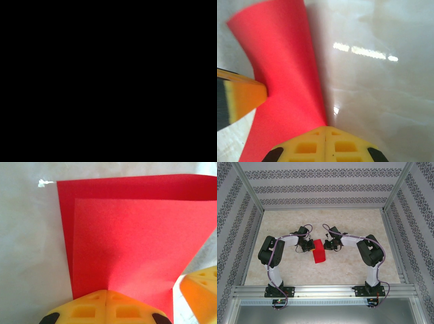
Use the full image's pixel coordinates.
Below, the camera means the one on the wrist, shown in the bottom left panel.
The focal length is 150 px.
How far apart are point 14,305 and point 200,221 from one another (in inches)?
4.47

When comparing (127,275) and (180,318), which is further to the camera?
(180,318)

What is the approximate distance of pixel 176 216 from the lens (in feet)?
0.280

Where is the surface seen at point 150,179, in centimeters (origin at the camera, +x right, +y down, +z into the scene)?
(2.1, -3.1, 7.4)

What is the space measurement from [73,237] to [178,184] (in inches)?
2.59

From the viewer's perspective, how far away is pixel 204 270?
0.123 meters

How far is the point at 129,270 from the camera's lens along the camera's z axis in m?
0.092

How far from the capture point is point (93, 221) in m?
0.064

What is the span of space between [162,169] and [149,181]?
0.037ft

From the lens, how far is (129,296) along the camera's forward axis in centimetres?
10.8

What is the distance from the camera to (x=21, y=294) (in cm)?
6.2

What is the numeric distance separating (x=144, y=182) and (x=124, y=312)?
6.4 cm

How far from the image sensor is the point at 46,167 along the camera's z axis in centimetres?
4.7

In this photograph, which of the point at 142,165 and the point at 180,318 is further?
the point at 180,318

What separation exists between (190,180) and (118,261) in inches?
2.52

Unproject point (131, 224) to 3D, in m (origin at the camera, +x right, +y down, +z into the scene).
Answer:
(0.011, -0.009, 0.074)

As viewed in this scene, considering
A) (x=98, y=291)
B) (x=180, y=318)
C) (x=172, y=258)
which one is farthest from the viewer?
(x=180, y=318)

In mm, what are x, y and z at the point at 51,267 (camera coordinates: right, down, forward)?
(-25, 11, 64)

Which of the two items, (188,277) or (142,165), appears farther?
(188,277)

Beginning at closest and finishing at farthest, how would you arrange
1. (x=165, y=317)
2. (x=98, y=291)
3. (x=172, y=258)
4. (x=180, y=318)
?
(x=165, y=317) < (x=98, y=291) < (x=172, y=258) < (x=180, y=318)

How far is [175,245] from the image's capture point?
0.333ft

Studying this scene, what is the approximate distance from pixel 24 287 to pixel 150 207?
0.222 feet

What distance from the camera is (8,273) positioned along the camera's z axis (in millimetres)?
55
